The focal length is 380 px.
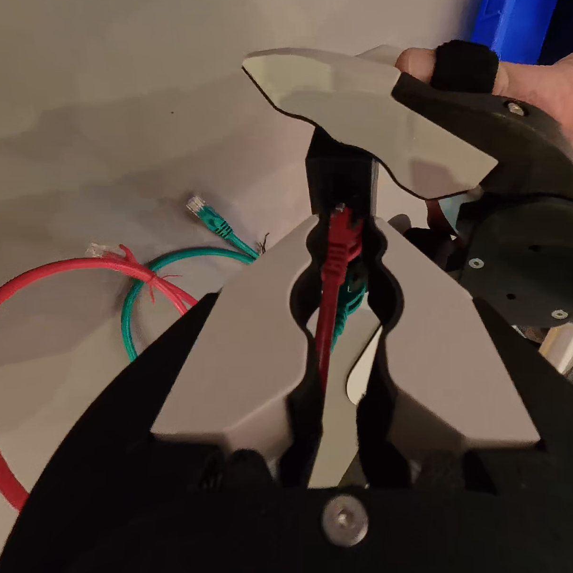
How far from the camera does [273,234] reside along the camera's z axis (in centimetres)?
34.5

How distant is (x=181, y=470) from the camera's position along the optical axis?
0.064 m

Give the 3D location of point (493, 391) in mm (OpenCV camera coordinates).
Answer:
(39, 19, 68)

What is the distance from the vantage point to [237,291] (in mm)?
98

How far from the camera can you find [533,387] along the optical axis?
0.222 feet

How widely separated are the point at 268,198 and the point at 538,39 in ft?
1.424

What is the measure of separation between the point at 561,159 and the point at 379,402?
0.293 ft

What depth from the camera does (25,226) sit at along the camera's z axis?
0.268 meters

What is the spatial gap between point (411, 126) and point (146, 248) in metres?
0.238

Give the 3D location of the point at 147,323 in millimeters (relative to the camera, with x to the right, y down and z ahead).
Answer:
(-104, 27, 318)

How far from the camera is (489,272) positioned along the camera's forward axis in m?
0.141

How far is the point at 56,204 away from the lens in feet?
0.891

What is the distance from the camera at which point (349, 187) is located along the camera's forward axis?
0.140m

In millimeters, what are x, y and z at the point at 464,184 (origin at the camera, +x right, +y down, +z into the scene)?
(61, -35, 119)

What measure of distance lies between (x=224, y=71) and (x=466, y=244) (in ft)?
0.779

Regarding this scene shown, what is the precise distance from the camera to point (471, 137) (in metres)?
0.107
